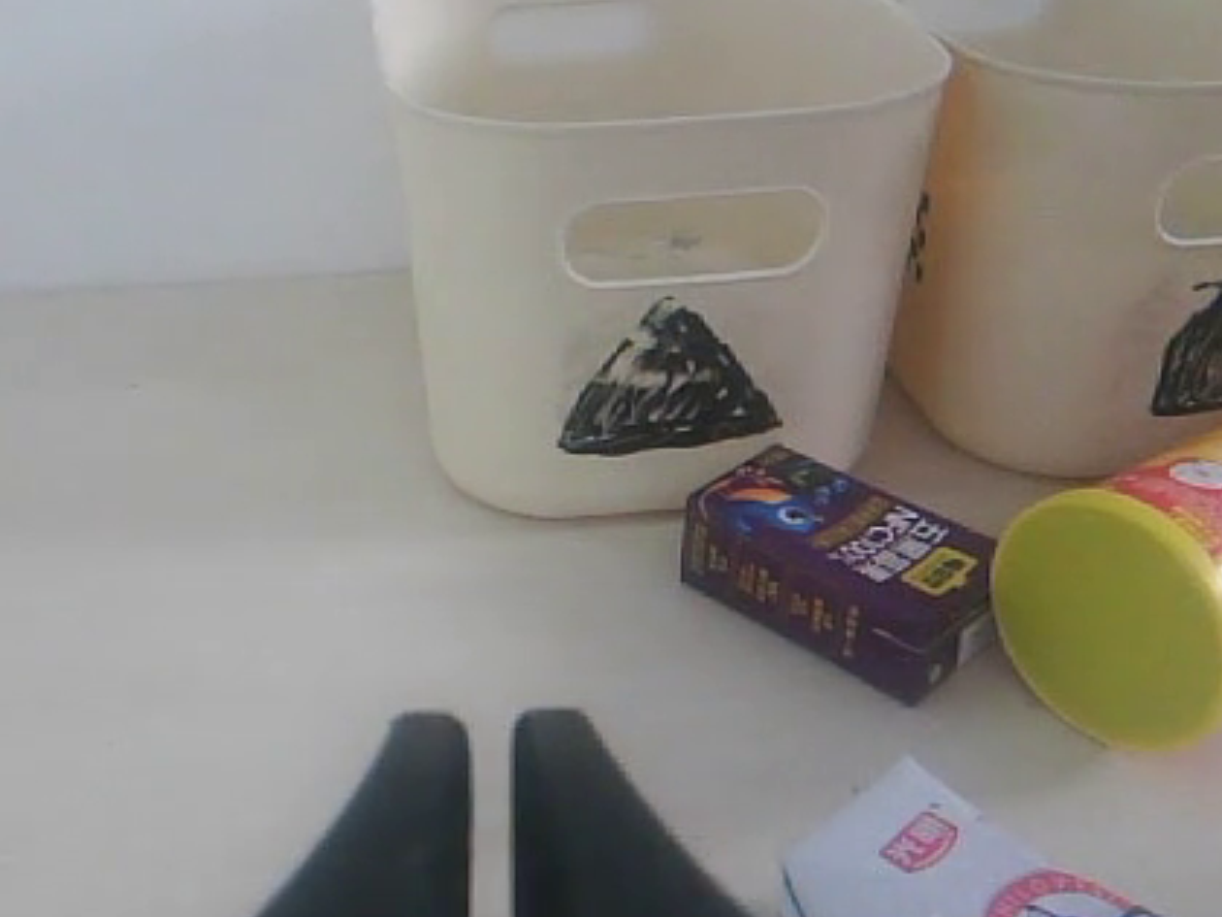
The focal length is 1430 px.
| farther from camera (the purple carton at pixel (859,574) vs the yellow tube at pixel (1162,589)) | The purple carton. |
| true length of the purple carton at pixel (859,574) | 9.4 centimeters. |
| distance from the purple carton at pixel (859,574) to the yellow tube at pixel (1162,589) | 8.1 centimeters. |
